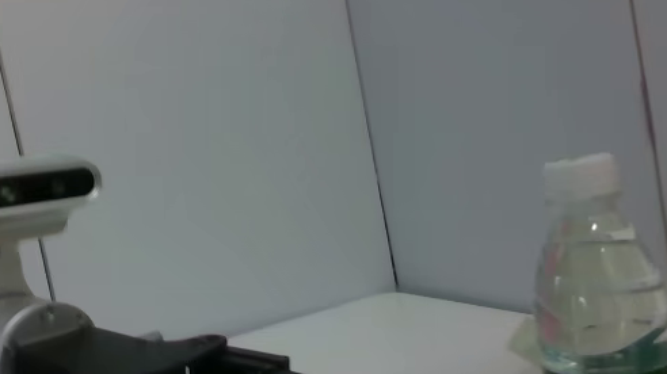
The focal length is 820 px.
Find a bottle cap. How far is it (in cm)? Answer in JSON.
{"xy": [580, 178], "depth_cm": 37.4}
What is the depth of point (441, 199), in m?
0.899
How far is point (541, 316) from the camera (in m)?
0.398
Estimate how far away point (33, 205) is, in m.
0.426
